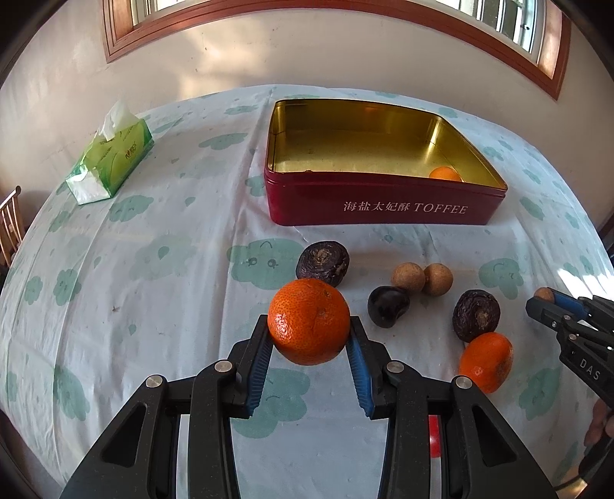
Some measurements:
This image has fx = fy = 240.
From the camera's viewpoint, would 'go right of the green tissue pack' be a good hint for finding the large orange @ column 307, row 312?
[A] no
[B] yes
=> B
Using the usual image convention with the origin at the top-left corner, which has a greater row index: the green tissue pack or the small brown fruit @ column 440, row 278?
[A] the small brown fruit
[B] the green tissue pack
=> A
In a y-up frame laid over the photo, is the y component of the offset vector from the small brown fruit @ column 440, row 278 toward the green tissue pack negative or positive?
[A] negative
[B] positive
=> B
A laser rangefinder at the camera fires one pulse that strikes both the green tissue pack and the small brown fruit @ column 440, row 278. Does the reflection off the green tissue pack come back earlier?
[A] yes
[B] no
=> B
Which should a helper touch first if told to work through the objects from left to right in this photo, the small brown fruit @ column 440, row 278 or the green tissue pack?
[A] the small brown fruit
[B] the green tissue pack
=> B
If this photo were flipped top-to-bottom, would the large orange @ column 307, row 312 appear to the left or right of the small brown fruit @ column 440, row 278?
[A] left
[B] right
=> A
